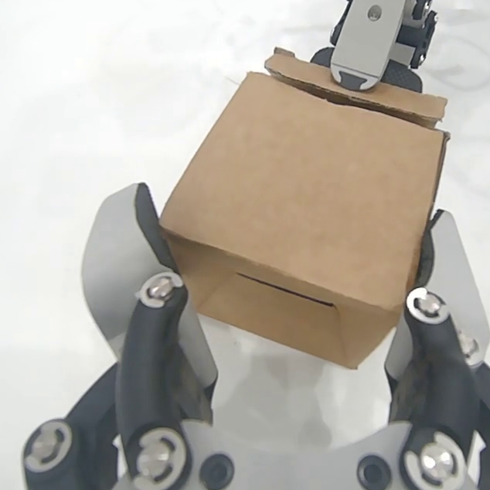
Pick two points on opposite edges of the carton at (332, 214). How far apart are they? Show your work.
Real span ≈ 7.9 cm
Opposite edges: (184, 170), (421, 241)
Apparent span = √((421 - 184)² + (241 - 170)²) = 247 px
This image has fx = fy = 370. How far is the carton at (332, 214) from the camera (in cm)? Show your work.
Distance = focal length × real span / apparent span = 370 × 7.9 / 247 = 11.8 cm
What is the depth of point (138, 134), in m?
0.229
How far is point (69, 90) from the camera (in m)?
0.243
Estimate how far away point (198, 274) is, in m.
0.127
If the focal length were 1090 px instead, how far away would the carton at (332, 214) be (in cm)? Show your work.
Distance = focal length × real span / apparent span = 1090 × 7.9 / 247 = 34.9 cm
